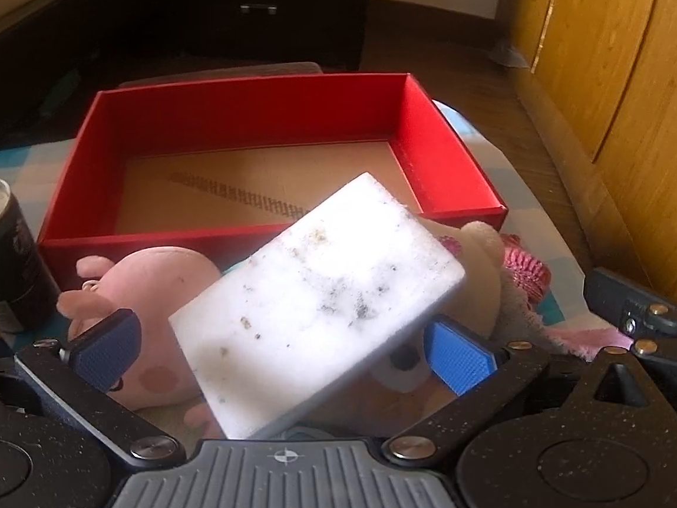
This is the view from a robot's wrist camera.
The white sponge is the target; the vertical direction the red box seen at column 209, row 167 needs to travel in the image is down.
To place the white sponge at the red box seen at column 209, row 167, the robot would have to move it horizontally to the left in the image.
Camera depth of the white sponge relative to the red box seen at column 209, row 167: closer.
